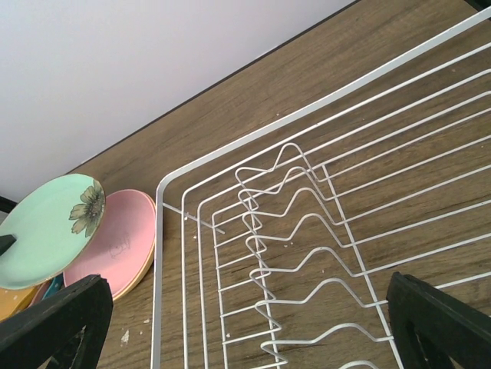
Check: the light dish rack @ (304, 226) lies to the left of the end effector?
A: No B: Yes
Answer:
A
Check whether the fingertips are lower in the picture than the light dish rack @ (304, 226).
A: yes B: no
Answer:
A
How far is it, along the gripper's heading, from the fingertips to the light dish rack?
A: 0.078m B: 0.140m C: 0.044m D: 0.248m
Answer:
D
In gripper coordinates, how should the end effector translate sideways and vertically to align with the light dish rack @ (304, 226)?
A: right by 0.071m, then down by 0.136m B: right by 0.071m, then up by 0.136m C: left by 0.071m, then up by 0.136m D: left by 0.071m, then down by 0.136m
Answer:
A
